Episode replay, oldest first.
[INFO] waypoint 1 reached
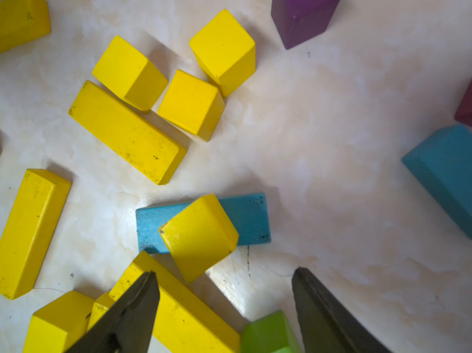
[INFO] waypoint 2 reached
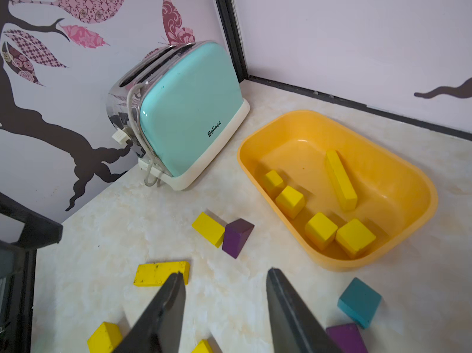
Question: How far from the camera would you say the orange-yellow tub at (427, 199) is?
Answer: The orange-yellow tub at (427, 199) sits about 23.3 centimeters away.

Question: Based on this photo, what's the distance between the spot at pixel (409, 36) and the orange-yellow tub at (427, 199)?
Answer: Close to 26.5 centimeters.

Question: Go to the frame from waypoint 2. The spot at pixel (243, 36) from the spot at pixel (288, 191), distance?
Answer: About 48.4 centimeters apart.

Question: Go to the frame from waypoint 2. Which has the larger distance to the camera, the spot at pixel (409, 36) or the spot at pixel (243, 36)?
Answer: Probably the spot at pixel (243, 36).

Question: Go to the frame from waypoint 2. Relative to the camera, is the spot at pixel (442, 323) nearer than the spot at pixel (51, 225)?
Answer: No

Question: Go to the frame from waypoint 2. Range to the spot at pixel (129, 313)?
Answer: Depth: 30.4 centimeters.

